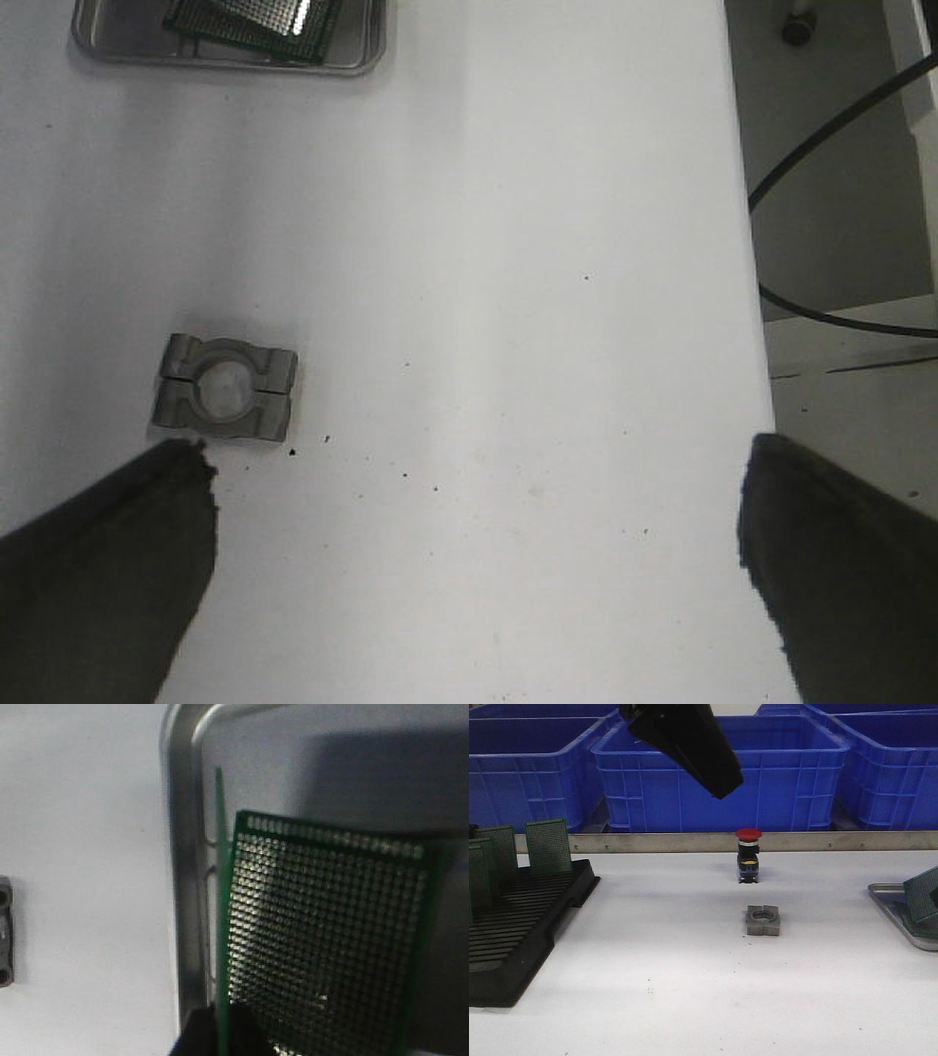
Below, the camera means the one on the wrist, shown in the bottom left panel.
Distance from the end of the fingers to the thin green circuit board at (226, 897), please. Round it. Around 4cm.
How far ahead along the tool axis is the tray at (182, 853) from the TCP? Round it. Around 6cm.
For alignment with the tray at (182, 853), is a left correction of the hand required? Yes.
